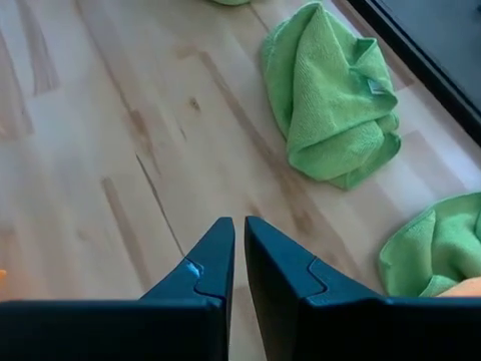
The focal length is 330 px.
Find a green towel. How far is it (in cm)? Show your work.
Position in the image: (333, 100)
Edges: (273, 113), (388, 77)
Span in the image = √((388 − 273)² + (113 − 77)²) = 121 px
Real span ≈ 13.2 cm
Distance = focal length × real span / span in the image = 330 × 13.2 / 121 = 36.0 cm
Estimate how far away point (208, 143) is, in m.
0.355
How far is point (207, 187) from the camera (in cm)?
33.4
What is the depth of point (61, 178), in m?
0.328
